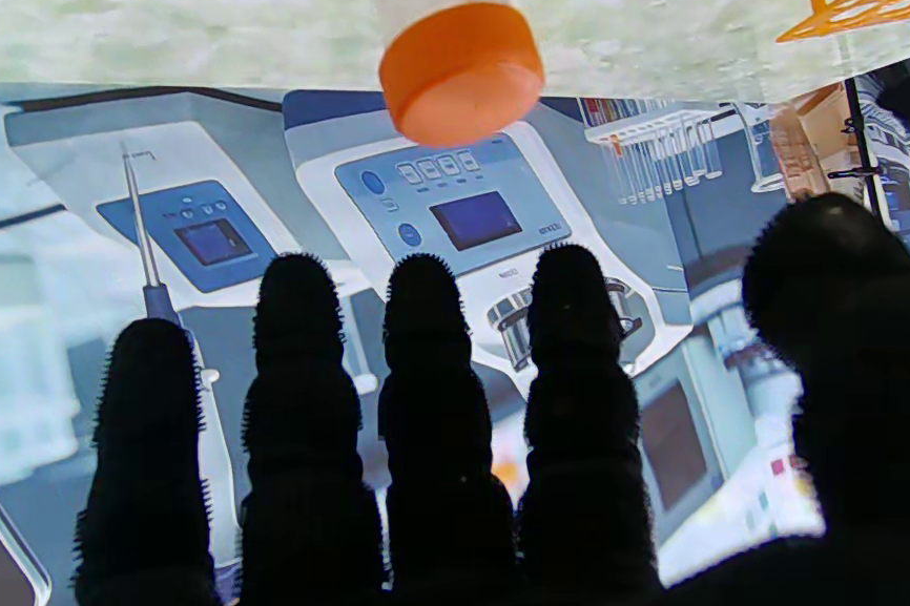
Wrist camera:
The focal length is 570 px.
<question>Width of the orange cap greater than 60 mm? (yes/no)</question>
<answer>No</answer>
